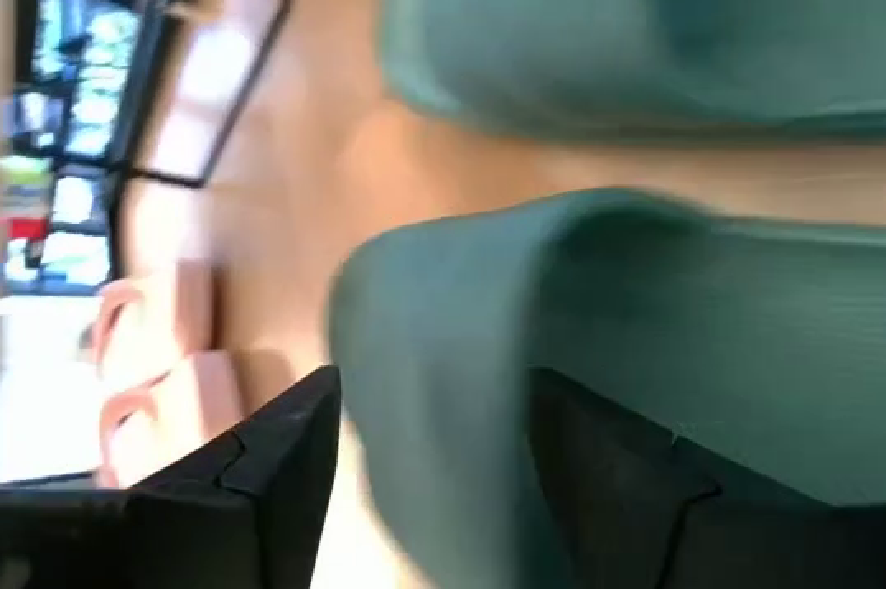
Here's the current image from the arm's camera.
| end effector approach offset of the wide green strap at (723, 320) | 0.015 m |
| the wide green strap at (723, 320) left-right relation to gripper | right |
